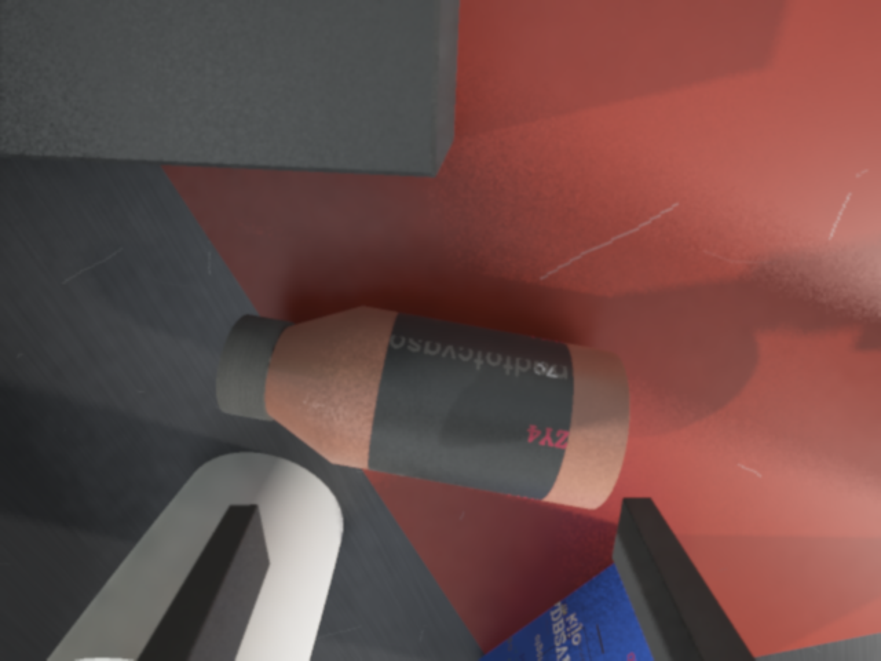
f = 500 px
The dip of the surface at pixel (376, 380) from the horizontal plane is 37 degrees.
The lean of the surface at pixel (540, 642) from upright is 0 degrees.
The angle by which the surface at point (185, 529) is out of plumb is 1 degree.
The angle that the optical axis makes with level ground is 64 degrees.
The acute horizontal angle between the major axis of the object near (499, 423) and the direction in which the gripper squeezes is 10 degrees.
